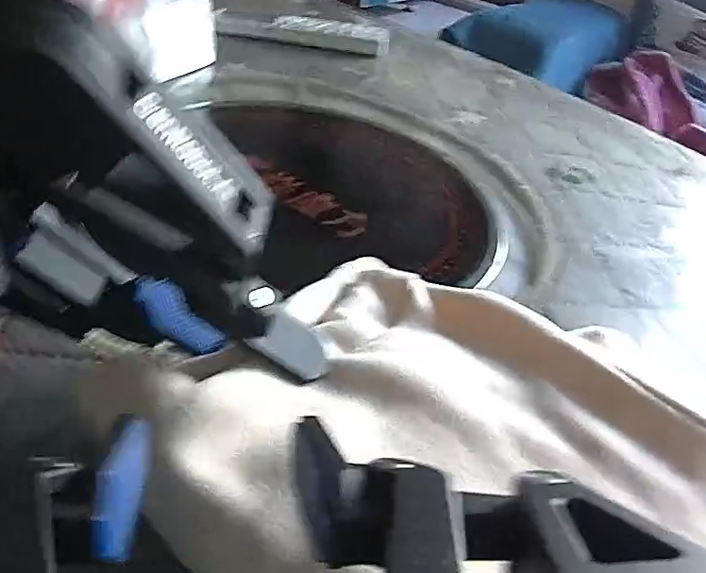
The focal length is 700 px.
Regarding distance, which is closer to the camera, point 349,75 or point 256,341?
point 256,341

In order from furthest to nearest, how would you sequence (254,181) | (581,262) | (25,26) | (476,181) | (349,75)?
(349,75) → (476,181) → (581,262) → (254,181) → (25,26)

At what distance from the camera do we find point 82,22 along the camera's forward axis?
0.443ft

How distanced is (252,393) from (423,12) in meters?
3.67

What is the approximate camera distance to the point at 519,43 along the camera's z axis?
1278 millimetres

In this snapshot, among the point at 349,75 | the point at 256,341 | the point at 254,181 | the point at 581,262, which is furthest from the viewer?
the point at 349,75

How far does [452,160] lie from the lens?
0.45 meters

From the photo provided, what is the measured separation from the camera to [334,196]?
387 millimetres

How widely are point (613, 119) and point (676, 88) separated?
1027 mm

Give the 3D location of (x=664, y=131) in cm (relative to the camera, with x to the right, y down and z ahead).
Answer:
(67.6, -31.5, 136.8)

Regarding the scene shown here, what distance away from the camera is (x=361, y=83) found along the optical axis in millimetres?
536

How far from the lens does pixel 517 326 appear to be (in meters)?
0.27

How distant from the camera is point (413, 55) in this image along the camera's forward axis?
61.4cm

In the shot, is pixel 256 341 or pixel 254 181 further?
pixel 256 341

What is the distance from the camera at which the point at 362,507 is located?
103 mm

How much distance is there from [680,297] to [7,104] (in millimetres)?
340

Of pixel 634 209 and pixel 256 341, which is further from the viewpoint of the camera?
pixel 634 209

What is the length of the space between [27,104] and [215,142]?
0.159 ft

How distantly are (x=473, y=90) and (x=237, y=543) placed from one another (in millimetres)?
475

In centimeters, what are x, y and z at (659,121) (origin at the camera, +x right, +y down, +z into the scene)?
(66.1, -33.5, 136.1)

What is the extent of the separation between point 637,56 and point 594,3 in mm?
270

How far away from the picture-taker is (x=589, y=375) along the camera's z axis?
25.2 cm

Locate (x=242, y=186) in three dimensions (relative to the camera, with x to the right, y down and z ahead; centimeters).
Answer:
(-2.8, -2.5, 17.6)
